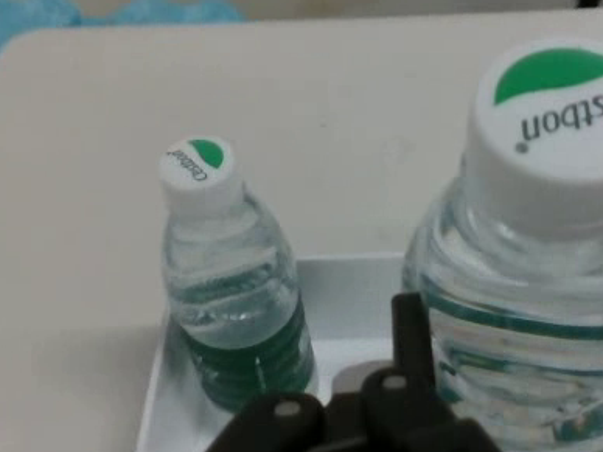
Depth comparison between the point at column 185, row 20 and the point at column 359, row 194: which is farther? point at column 185, row 20
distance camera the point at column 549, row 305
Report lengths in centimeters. 16.2
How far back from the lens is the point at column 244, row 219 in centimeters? 39.1
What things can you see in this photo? There are clear bottles with white caps, a white tray, a pale tabletop, some blue material at the top edge, and black gripper parts at the bottom.
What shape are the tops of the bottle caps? Round and flat
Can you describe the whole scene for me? Two clear bottles with white and green caps stand by a pale tabletop, and the left one sits in a shallow white tray. The right one looks much closer to the camera and is cut off by the edge of the photo. Dark gripper parts reach in from the bottom, and something blue is visible at the top left.
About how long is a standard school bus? Around 11 to 12 metres
